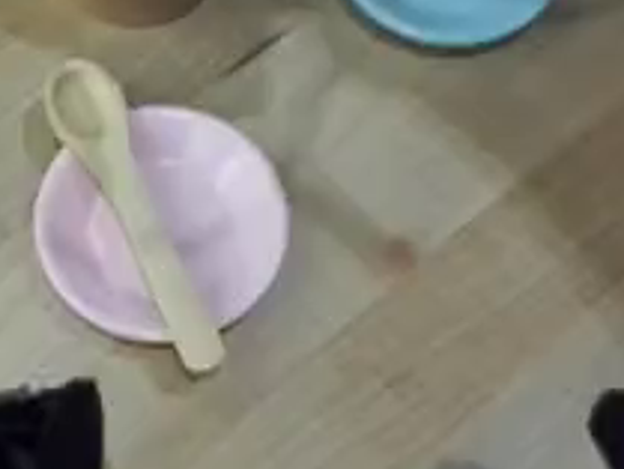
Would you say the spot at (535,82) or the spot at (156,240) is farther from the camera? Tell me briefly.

That's the spot at (535,82).

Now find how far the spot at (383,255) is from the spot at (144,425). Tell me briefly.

It comes to 9.5cm.

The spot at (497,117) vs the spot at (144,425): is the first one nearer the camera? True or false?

false

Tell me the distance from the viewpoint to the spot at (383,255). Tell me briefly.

Approximately 35.9cm.

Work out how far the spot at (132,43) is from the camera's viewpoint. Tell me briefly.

That's 37.5cm.

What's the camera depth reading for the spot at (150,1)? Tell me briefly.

I'd say 36.7cm.

